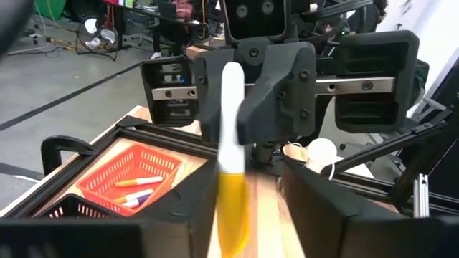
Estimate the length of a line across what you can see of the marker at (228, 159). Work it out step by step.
Real size ≈ 1.3 cm
Edges: (217, 159), (244, 159)
Apparent size = 244 - 217 = 27 px
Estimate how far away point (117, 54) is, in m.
3.989
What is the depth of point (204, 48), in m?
1.813
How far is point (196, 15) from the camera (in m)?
3.466
